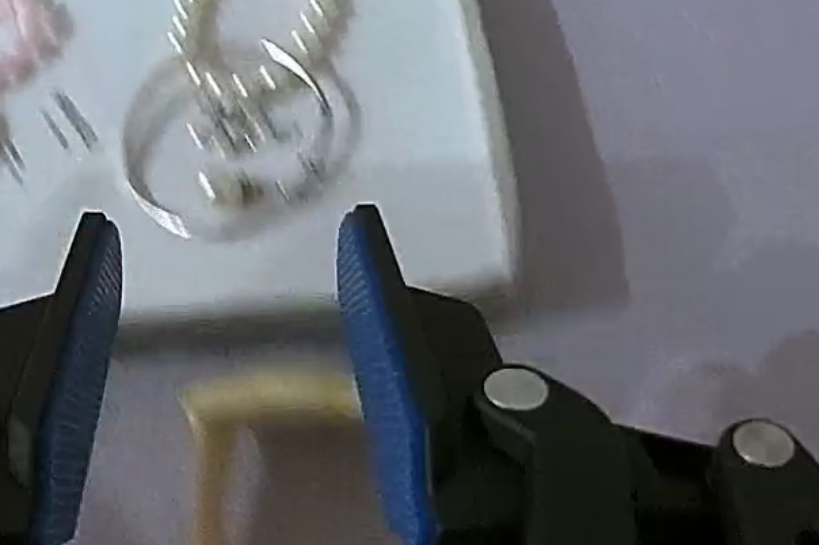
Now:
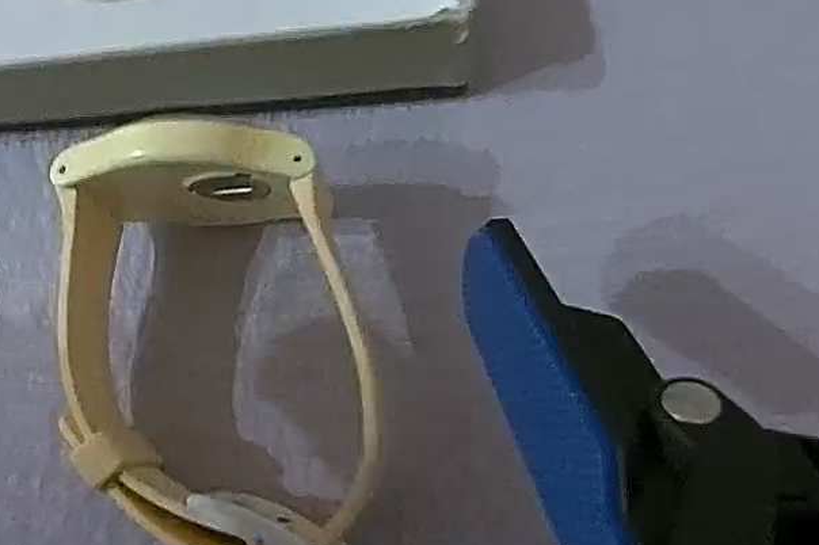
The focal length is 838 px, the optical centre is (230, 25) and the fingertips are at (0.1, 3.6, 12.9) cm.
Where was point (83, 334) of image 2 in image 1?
[208, 524]
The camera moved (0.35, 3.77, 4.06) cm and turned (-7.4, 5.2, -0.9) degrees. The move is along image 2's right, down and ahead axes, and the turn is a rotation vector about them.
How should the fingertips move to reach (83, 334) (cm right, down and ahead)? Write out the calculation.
Same point in image 1: (208, 524)
Lens distortion: too large to triangulate
Depth by eye ~ 13.5 cm
Right of the camera ~ -2.5 cm
Down from the camera ~ 5.3 cm
From the fingertips = (right, down, depth) - fingertips = (-2.5, 5.3, 13.5) - (0.1, 3.6, 12.9) = (-2.6, 1.7, 0.6) cm
Between the fingers? maybe
